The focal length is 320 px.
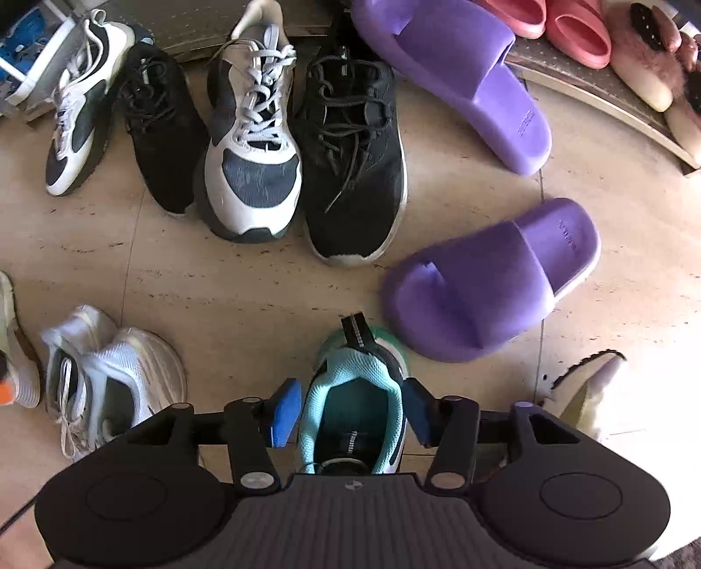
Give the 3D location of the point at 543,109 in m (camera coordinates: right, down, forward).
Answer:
(0.234, -0.243, 0.291)

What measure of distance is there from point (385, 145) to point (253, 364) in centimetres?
21.9

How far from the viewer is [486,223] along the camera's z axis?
0.286 meters

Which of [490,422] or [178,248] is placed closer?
[490,422]

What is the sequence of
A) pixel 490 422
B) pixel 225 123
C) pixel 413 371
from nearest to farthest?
pixel 490 422, pixel 225 123, pixel 413 371

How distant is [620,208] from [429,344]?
309 mm

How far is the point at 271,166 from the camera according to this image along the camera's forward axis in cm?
21.3

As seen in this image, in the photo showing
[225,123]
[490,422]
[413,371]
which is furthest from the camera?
[413,371]

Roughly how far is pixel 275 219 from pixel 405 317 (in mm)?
126

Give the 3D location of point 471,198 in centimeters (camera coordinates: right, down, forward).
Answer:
(11.5, -10.4, 28.6)

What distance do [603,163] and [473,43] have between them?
25.9 centimetres

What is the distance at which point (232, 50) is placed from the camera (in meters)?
0.193

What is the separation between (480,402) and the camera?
27.6 cm

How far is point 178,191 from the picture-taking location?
0.247 m

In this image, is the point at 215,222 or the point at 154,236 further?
the point at 154,236

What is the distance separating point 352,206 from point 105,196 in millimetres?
312

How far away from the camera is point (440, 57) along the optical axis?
0.186 meters

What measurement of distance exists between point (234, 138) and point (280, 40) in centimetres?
9.3

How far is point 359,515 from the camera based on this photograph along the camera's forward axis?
1.87 inches

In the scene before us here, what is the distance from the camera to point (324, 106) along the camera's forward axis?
20.8 centimetres

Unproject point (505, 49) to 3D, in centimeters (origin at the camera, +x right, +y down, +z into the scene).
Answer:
(11.8, -19.9, 16.9)

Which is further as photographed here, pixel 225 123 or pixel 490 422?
pixel 225 123

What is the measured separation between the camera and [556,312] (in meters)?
0.280
